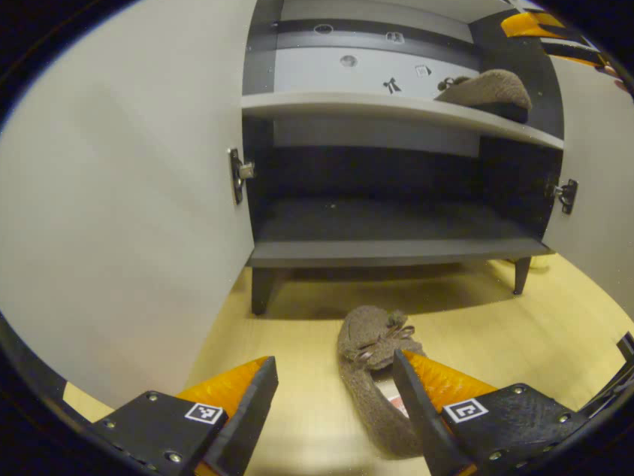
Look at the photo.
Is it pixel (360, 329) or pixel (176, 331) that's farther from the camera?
Pixel (360, 329).
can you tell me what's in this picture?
a gripper reaches toward a fuzzy brown shoe with a bow on the floor, in front of an open white and dark grey cabinet with a similar shoe on its shelf.
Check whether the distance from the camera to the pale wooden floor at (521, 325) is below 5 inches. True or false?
False.
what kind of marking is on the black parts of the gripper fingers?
black and white square tags
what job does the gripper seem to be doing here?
putting shoes away
